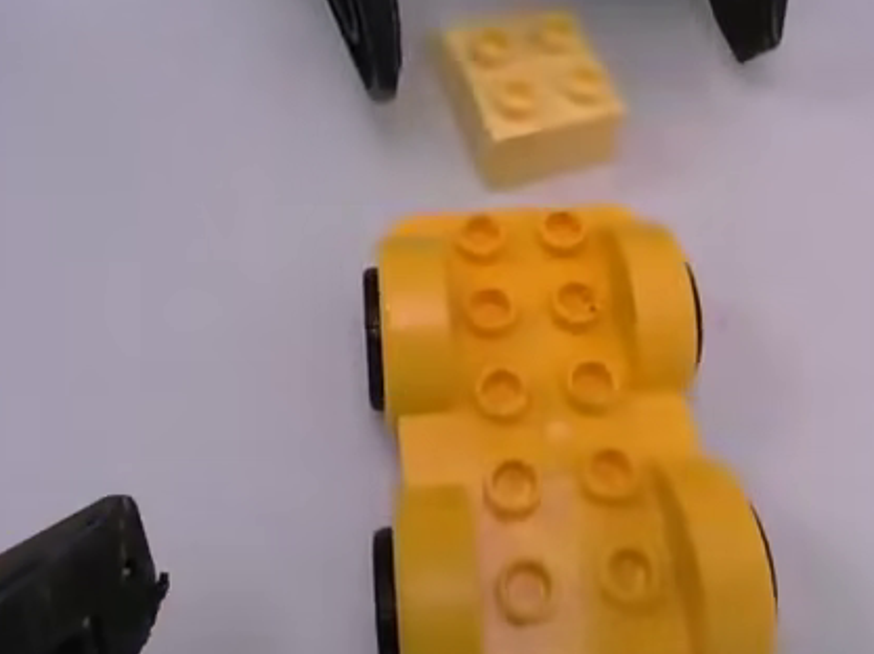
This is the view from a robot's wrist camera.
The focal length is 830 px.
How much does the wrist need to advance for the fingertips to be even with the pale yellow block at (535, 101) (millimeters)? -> 106mm more.
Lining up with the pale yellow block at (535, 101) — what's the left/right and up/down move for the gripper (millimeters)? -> It needs 3mm left and 21mm up.
